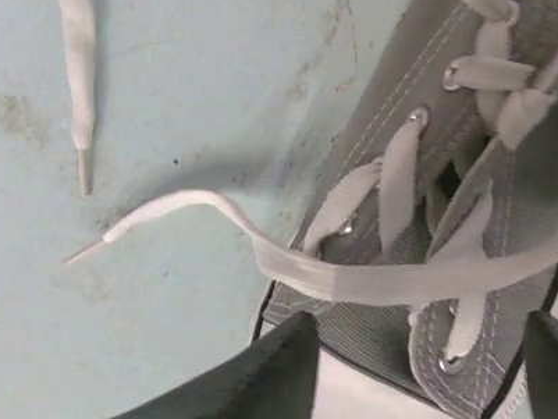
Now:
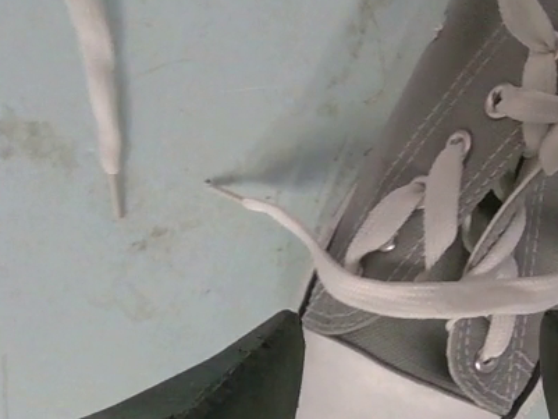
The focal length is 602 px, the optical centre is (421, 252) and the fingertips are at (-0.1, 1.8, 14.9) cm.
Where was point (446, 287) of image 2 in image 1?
[407, 270]
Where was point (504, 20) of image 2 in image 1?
out of view
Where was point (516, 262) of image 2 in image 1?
[484, 250]
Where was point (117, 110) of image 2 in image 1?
[93, 87]
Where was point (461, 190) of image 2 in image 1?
[417, 165]
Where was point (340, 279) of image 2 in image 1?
[292, 261]
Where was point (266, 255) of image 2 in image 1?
[227, 240]
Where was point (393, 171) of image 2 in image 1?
[355, 154]
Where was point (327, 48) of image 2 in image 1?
[303, 33]
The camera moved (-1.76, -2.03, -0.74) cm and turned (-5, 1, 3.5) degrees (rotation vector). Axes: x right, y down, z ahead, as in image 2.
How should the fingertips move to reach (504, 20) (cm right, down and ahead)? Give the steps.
Same point in image 1: out of view, so can't triangulate
Depth ≈ 14.0 cm
Right of the camera = (x - centre x) * depth / focal length = (504 - 421) * 14.0 / 602 = 1.9 cm
Down from the camera = (y - centre y) * depth / focal length = (20 - 252) * 14.0 / 602 = -5.4 cm
Offset = (right, down, depth) - fingertips = (1.9, -5.4, 14.0) - (-0.1, 1.8, 14.9) = (2.0, -7.2, -0.9) cm
Between the fingers? no
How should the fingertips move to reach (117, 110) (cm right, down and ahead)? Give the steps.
Same point in image 1: (93, 87)
Lens distortion: small
With the camera's turn undone = (93, 87) rotated by (5, -1, -3.5) degrees = (59, 49)
Shift in y = 49 - 110 = -61 px
Pixels from centre = 49 - 252 = -203 px
Depth = (focal length * move down - pixels from centre * move ahead) / shift = (602 * (-2.03) - (-203) * (-0.74)) / (-61) = (-1222.06 - 150.22) / (-61) = -1372.28 / (-61) = 22.5 cm
Right of the camera ≈ -11.5 cm
Down from the camera ≈ -5.4 cm
Offset = (right, down, depth) - fingertips = (-11.5, -5.4, 22.5) - (-0.1, 1.8, 14.9) = (-11.4, -7.2, 7.6) cm
Between the fingers? no
